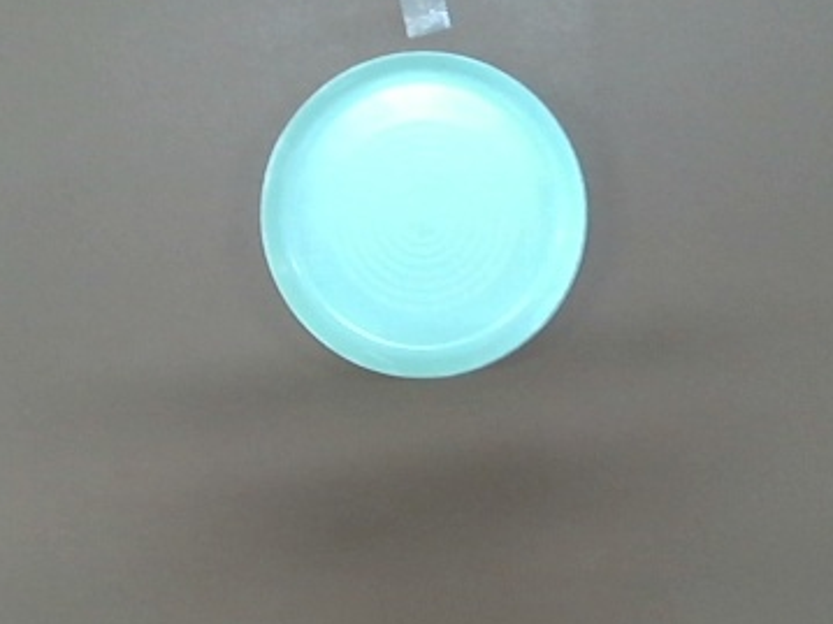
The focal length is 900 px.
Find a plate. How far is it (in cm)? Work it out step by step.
Pixel: (425, 200)
Opposite edges: (261, 214), (585, 214)
Apparent size = 585 - 261 = 324 px
Physical size ≈ 18.9 cm
Depth = focal length * physical size / apparent size = 900 * 18.9 / 324 = 52.5 cm
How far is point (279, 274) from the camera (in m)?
0.54
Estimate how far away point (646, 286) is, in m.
0.53
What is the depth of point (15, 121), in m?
0.53
